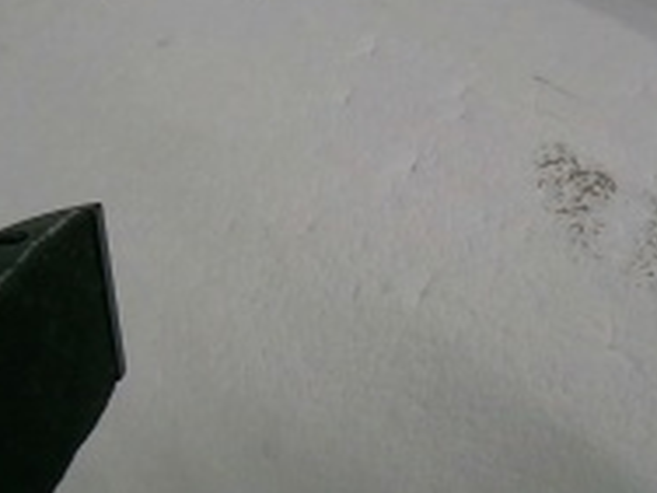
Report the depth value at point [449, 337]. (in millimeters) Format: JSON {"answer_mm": 147}
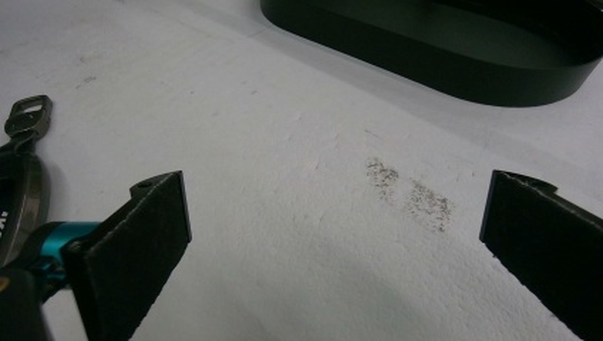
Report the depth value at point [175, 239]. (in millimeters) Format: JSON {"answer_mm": 84}
